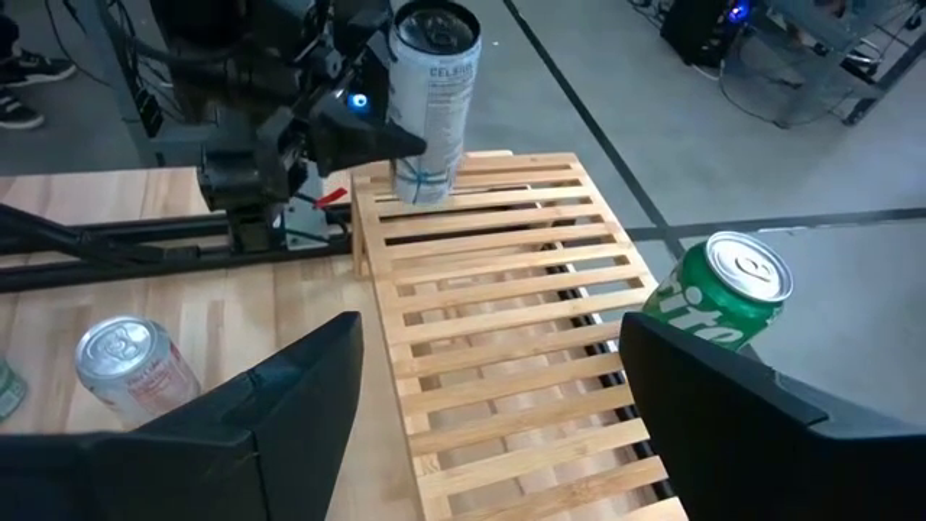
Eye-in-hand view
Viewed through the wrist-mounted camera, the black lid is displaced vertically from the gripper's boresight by 3.5 in up.
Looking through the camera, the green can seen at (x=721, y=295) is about 11.0 in away.
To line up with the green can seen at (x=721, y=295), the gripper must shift right.
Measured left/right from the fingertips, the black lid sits 1.0 in left.
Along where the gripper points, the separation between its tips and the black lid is 9.0 in.
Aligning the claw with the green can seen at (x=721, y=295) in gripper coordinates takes 5.7 in right and 2.5 in down.
